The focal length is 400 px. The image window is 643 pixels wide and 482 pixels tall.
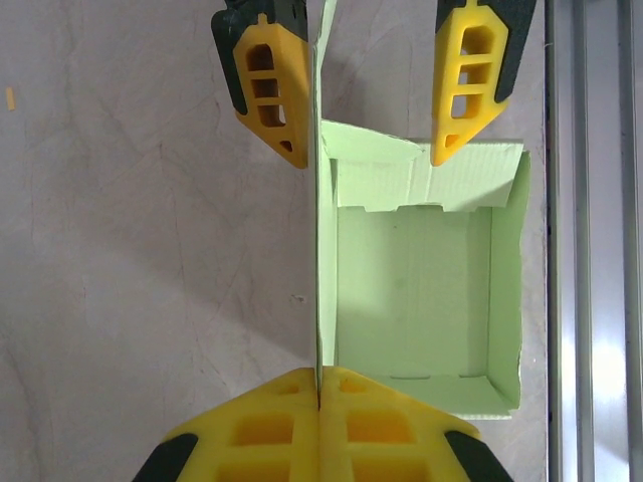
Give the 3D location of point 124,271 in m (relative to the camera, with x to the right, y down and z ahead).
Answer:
(-0.145, 0.022, 0.296)

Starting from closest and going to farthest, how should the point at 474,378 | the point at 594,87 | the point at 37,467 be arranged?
the point at 474,378
the point at 594,87
the point at 37,467

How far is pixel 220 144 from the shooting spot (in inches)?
11.67

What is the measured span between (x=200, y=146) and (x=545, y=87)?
0.251 m

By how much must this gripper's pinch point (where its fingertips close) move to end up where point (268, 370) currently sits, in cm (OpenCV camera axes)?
(-3.4, 5.4, 18.3)

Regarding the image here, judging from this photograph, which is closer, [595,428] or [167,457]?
[167,457]

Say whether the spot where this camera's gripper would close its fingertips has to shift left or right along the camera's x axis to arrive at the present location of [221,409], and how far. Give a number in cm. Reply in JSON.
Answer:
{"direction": "left", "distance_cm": 1.8}

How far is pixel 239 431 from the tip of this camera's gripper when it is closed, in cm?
2.7

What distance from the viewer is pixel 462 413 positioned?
0.211 metres

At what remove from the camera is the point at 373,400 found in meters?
0.074

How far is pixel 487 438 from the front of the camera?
0.254 metres

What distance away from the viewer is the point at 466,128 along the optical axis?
15.6cm

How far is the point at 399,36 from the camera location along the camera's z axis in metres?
0.287

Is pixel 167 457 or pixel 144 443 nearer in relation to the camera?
pixel 167 457

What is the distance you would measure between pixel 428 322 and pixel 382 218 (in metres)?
0.073

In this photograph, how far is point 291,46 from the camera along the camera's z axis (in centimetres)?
15.9

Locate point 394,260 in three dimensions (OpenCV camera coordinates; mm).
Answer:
(51, 12, 255)

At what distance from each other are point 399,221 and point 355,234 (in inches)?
1.17

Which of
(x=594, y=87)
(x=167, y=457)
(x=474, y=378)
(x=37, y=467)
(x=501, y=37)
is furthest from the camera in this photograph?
(x=37, y=467)

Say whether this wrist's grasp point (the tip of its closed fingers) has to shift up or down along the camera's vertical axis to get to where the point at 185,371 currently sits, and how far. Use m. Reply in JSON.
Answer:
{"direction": "down", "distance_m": 0.058}

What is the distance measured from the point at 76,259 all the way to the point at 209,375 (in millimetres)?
137

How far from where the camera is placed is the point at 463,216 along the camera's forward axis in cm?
25.1

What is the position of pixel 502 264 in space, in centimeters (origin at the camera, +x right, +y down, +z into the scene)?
(11.1, 1.3, 23.2)

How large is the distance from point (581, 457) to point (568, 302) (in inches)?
3.81

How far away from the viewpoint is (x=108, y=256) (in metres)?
0.299

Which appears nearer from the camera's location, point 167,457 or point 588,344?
point 167,457

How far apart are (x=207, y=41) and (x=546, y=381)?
13.55 inches
